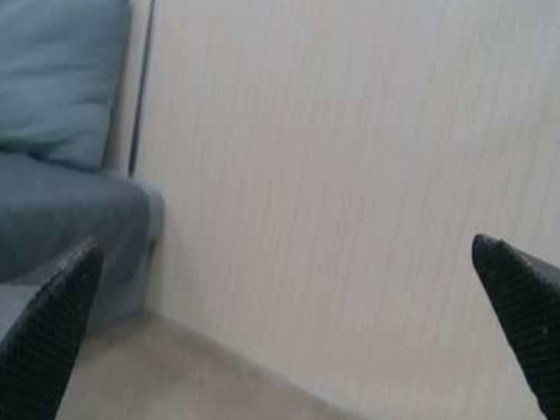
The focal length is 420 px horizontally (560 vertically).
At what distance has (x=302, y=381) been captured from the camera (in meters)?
1.091

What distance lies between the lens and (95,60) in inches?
44.83

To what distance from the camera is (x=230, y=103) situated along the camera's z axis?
1.113 meters

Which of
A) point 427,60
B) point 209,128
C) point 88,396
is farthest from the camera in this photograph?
point 209,128

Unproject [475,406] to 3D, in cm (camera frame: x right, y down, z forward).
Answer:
(44.2, 33.6, 96.4)

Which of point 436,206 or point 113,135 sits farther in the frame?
point 113,135

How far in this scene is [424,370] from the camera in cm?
99.5

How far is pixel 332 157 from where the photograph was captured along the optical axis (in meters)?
1.037

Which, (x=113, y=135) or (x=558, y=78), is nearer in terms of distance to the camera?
(x=558, y=78)

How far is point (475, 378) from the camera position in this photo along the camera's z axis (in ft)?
3.153

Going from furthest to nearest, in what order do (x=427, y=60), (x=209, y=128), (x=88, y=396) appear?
(x=209, y=128)
(x=427, y=60)
(x=88, y=396)

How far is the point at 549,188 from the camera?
2.948 ft

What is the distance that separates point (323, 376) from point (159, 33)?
2.717ft

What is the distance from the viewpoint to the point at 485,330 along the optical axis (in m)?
0.949

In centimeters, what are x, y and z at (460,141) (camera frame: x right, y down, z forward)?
(39.0, -11.0, 94.7)

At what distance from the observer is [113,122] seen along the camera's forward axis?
4.039 ft

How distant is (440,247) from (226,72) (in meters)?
0.619

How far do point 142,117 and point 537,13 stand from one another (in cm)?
97.0

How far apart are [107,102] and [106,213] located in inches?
13.16

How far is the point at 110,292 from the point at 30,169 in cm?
28.7

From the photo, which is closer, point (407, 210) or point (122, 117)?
point (407, 210)

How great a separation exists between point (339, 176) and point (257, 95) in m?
0.262

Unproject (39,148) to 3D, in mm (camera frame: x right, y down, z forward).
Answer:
(-617, -119, 1035)
